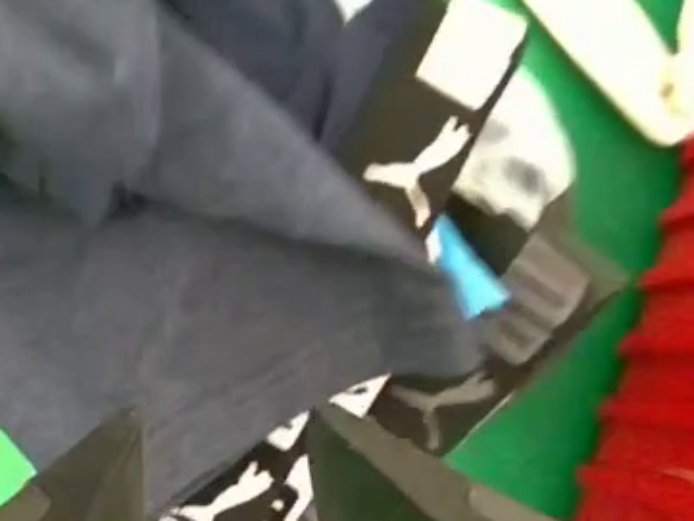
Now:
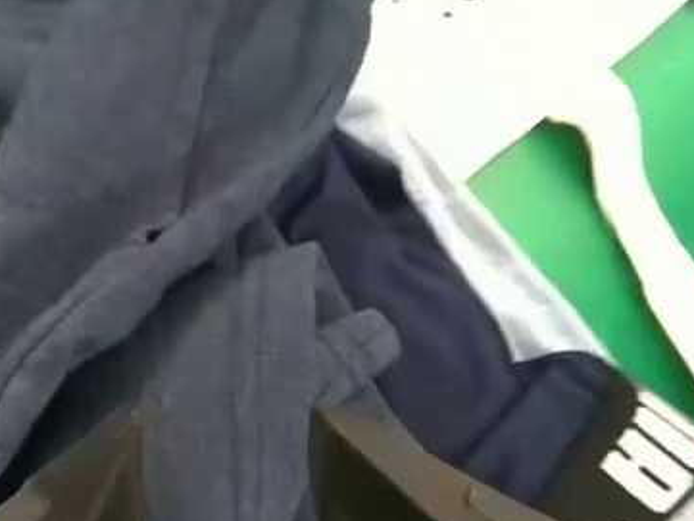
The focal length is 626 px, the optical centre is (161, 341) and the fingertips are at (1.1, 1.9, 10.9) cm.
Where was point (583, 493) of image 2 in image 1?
[402, 101]
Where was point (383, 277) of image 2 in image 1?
out of view
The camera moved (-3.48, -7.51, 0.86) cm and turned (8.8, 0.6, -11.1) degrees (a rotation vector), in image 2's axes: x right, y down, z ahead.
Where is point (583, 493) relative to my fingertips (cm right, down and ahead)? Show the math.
Same point in image 1: (402, 101)
Lens distortion: small
Without the rotation = (402, 101) rotated by (-8.8, -0.6, 11.1) degrees = (416, 253)
Shift in y = 253 - 493 = -240 px
Pixels from centre = 253 - 341 = -88 px
Depth = (focal length · move down - pixels from centre · move ahead) / shift = (626 · (-7.51) - (-88) · 0.86) / (-240) = (-4701.26 - (-75.68)) / (-240) = -4625.58 / (-240) = 19.3 cm
Right of the camera ≈ 13.2 cm
Down from the camera ≈ 4.7 cm
From the fingertips = (right, down, depth) - fingertips = (13.2, 4.7, 19.3) - (1.1, 1.9, 10.9) = (12.1, 2.8, 8.4) cm
Is that point where the fingertips would close? no
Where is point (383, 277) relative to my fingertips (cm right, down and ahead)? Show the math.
Same point in image 1: out of view, so can't triangulate
Depth by eye ≈ 20.4 cm
Right of the camera = (x - centre x) · depth / focal length = (383 - 161) · 20.4 / 626 = 7.2 cm
Down from the camera = (y - centre y) · depth / focal length = (277 - 341) · 20.4 / 626 = -2.1 cm
From the fingertips = (right, down, depth) - fingertips = (7.2, -2.1, 20.4) - (1.1, 1.9, 10.9) = (6.1, -4.0, 9.5) cm
Is that point where the fingertips would close? no
